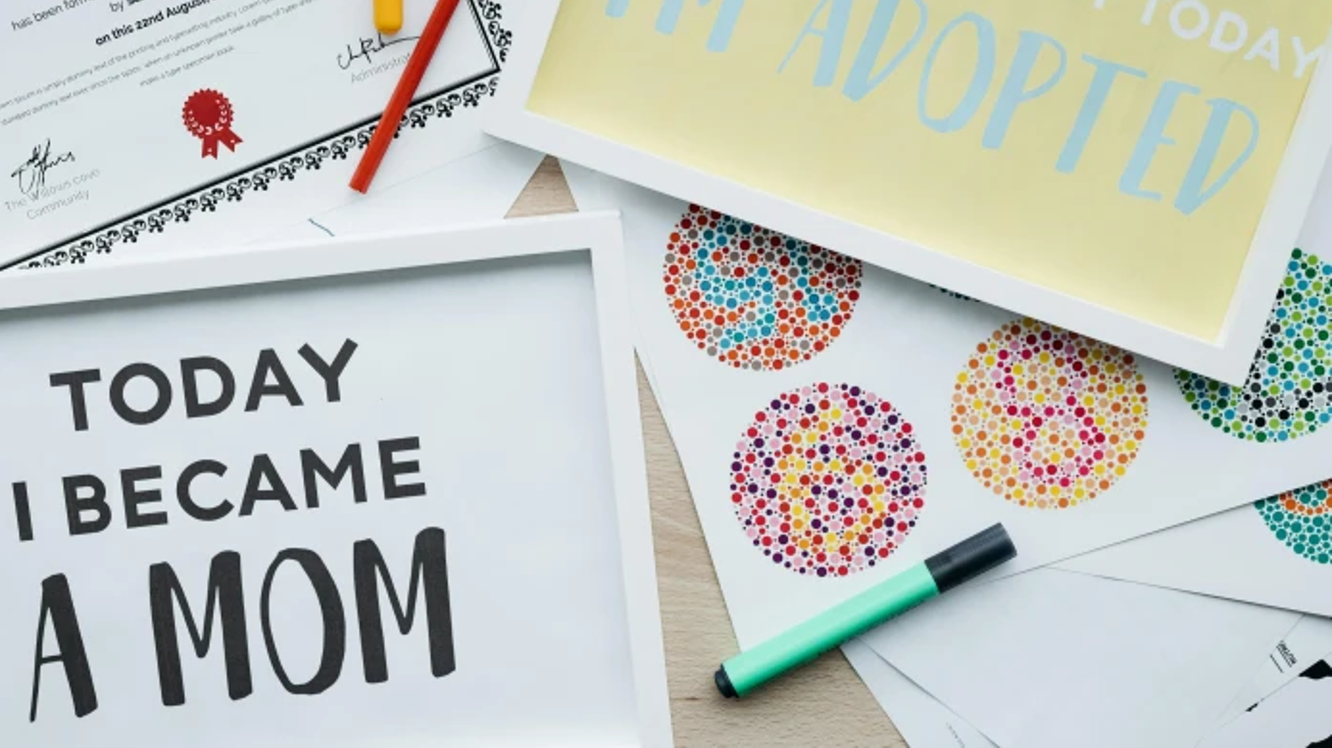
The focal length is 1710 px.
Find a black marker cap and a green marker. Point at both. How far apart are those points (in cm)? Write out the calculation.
Black marker cap: pixel (971, 558), depth: about 68.7 cm
Green marker: pixel (863, 610), depth: about 69.1 cm
Gap across the image: about 4.8 cm
Depth gap = 69.1 - 68.7 = 0.4 cm
Total distance = sqrt(gap across the image^2 + depth gap^2) = sqrt(4.8^2 + 0.4^2) = 4.8 cm
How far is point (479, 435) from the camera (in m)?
0.689
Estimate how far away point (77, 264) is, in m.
0.696
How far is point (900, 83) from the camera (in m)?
0.688
